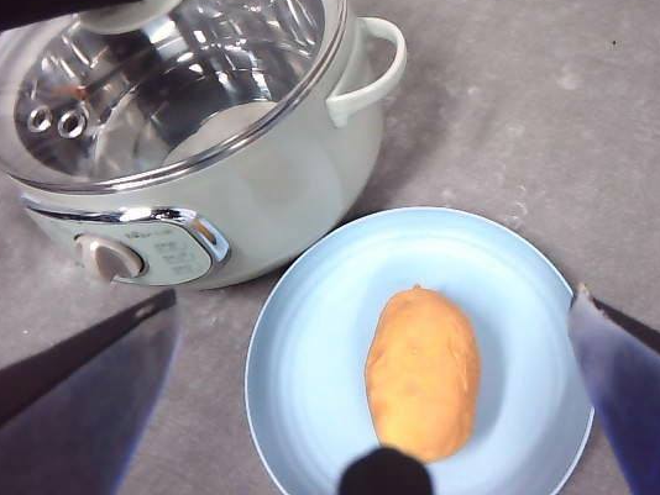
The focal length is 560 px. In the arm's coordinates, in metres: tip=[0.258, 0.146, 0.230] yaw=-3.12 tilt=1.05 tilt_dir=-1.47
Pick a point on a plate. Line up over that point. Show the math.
Plate: at (305, 347)
Spot straight below the gripper: (427, 492)
Gap right in the image: about -0.073 m
Gap up in the image: about 0.083 m
Image right, in the arm's axes = (cos(yaw), sin(yaw)) = (cos(-3.12), sin(-3.12)) = (-1.000, -0.022)
Image up, in the arm's axes = (-sin(yaw), cos(yaw)) = (0.022, -1.000)
Move = gap right * image right + gap up * image up = -0.073 * (-1.000, -0.022) + 0.083 * (0.022, -1.000) = (0.075, -0.081) m
New position = tip + move = (0.258, 0.146) + (0.075, -0.081) = (0.333, 0.065) m
Length of the move = sqrt(0.075^2 + (-0.081)^2) = 0.110 m
Lined up before the move (within 0.02 m)? 0.110 >= 0.02, so no
